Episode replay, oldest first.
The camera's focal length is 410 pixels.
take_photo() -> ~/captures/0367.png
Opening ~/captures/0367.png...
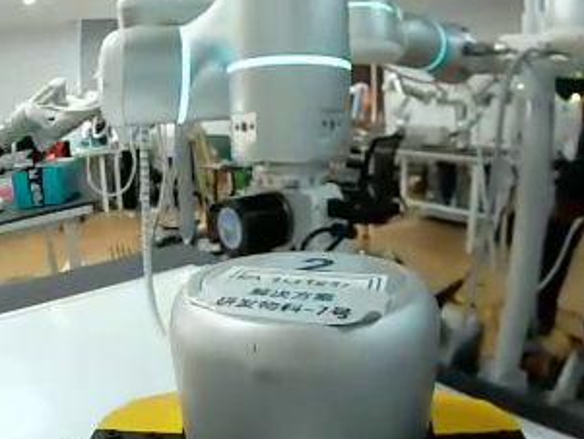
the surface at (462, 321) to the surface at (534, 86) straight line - 0.77 m
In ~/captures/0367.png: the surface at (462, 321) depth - 1.23 m
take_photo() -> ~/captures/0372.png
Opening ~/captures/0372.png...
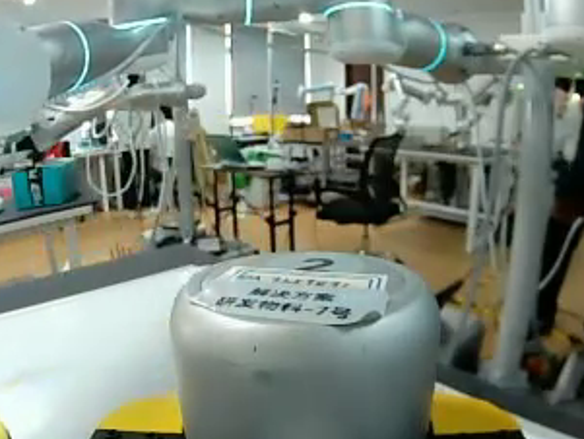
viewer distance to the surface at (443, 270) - 2.64 m
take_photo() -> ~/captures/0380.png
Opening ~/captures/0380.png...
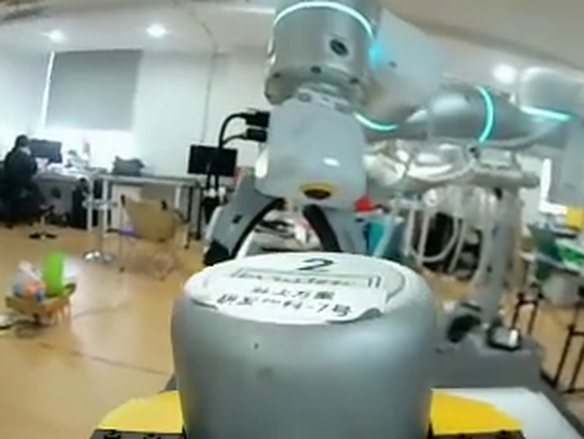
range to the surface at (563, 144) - 0.63 m
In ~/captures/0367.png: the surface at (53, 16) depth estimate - 3.94 m
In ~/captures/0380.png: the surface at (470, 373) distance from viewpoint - 0.69 m
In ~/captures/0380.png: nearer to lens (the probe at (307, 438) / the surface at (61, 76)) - the probe at (307, 438)
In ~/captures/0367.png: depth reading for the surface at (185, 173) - 2.35 m
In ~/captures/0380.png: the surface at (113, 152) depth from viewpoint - 4.91 m
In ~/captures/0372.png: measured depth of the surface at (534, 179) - 0.88 m
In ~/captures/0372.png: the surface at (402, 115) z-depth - 3.53 m
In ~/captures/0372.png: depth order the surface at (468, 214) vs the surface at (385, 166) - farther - the surface at (468, 214)
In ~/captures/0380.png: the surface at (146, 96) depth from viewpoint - 4.88 m
